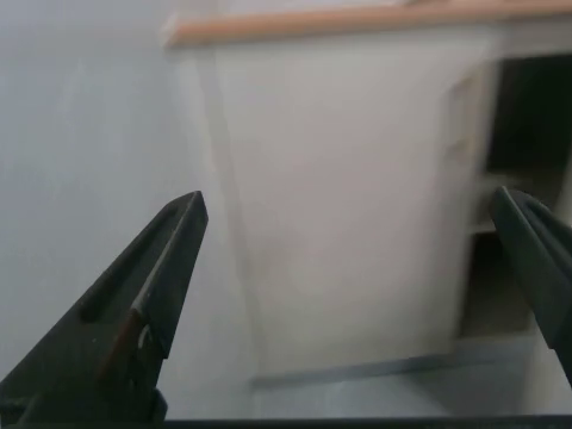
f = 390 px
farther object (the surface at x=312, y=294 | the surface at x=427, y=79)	the surface at x=312, y=294
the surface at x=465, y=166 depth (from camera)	68 cm
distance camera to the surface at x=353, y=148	66 cm
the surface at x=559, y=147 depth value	68 cm
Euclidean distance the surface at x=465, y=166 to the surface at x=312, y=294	40 cm
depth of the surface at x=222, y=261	72 cm
